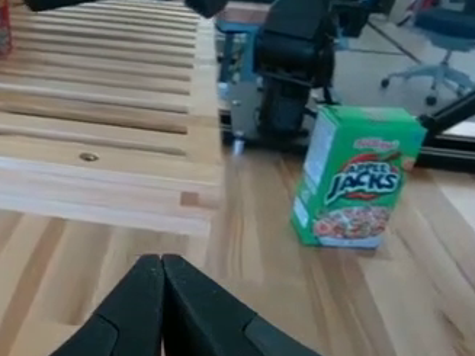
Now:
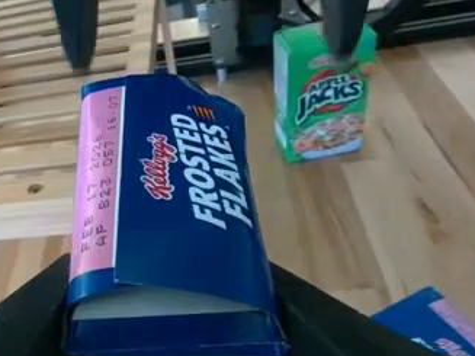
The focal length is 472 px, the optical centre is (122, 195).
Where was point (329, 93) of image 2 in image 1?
[364, 179]
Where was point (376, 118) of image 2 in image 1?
[395, 224]
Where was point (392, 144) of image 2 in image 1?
[409, 251]
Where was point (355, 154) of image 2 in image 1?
[372, 252]
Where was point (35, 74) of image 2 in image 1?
[87, 64]
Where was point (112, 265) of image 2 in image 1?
moved
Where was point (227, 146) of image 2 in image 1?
moved
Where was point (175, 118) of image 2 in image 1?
moved
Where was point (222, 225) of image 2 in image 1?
moved
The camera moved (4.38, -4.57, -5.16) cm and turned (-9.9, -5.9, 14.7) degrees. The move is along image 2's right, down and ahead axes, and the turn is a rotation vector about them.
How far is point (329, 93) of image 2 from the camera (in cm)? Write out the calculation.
In image 1: (364, 179)
Lens distortion: small
Corrected for the turn = (364, 179) rotated by (9.9, 5.9, -14.7) degrees = (414, 19)
Shift in x = 414 - 329 = 85 px
Pixels from centre = 414 - 122 = 292 px
Depth = (focal length * move right - pixels from centre * move ahead) / shift = (472 * 4.38 - 292 * (-5.16)) / 85 = (2067.36 - (-1506.72)) / 85 = 3574.08 / 85 = 42.0 cm
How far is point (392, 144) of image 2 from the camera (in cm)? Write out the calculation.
In image 1: (409, 251)
Lens distortion: small
Corrected for the turn = (409, 251) rotated by (9.9, 5.9, -14.7) degrees = (477, 84)
Shift in x = 477 - 392 = 85 px
Pixels from centre = 477 - 122 = 355 px
Depth = (focal length * move right - pixels from centre * move ahead) / shift = (472 * 4.38 - 355 * (-5.16)) / 85 = (2067.36 - (-1831.8)) / 85 = 3899.16 / 85 = 45.9 cm
